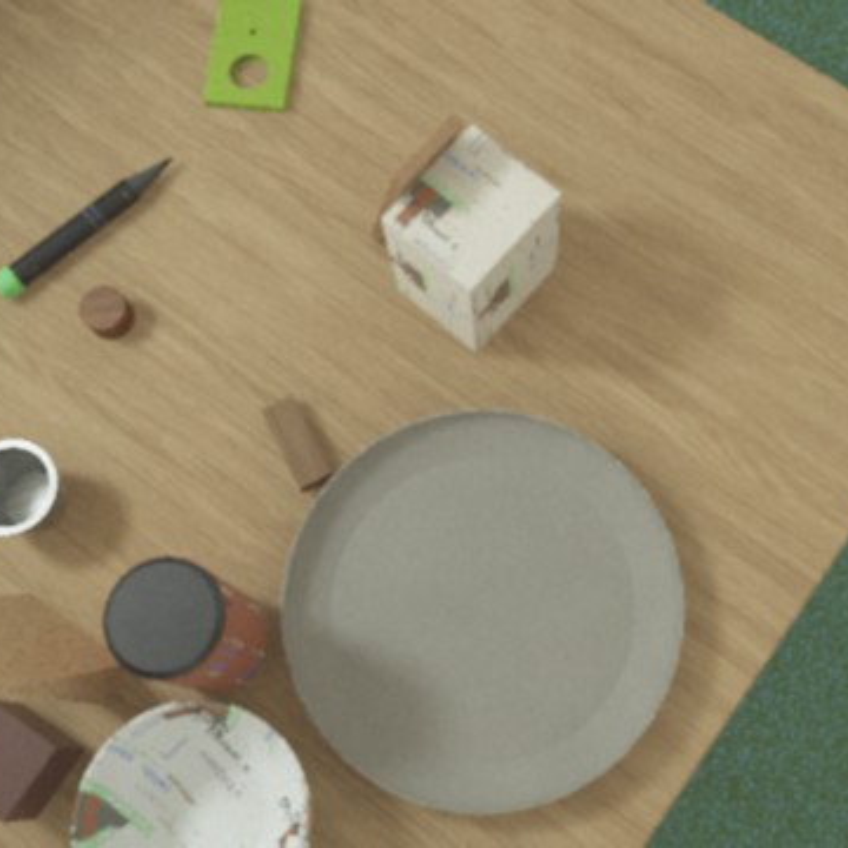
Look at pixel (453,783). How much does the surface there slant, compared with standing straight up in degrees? 67
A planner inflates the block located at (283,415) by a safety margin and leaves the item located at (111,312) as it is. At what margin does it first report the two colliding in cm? 11.1
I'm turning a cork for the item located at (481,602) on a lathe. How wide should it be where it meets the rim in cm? 24.4
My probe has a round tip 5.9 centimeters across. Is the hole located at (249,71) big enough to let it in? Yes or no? no
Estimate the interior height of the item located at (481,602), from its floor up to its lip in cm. 1.9
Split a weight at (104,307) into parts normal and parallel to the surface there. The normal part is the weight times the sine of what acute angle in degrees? 90
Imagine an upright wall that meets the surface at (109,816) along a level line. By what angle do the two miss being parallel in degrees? 33
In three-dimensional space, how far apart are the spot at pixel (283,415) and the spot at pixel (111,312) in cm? 13.5
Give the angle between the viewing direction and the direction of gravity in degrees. 16
